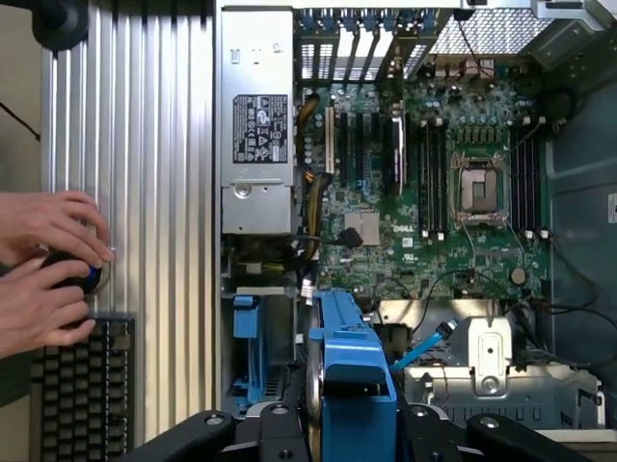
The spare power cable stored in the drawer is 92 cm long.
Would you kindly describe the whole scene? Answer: An open desktop computer case shows a green circuit board, a metal power supply and blue plastic parts, with black gripper arms at the bottom edge. To the left, a person's hands hold a dark object above a ribbed metal surface, near a black keyboard.
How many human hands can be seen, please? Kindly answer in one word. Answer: Two
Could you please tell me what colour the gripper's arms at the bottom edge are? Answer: The gripper's arms are black.
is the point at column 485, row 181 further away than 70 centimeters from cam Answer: No
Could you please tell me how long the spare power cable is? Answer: The spare power cable is 92 cm long.
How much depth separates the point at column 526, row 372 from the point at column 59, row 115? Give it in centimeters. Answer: Something like 10.8 centimeters.
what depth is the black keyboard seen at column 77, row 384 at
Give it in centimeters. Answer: It's 47.5 centimeters away.
